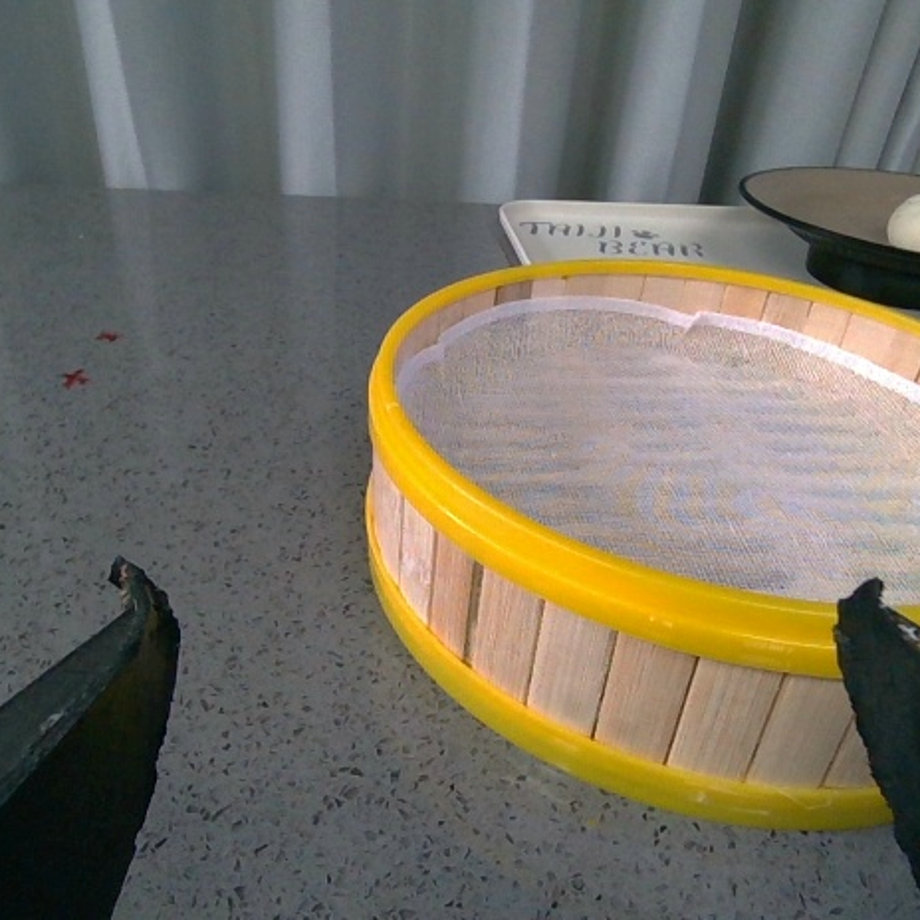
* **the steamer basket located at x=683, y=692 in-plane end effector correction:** 4.8 centimetres to the right, 6.5 centimetres down
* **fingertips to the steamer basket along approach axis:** 4.8 centimetres
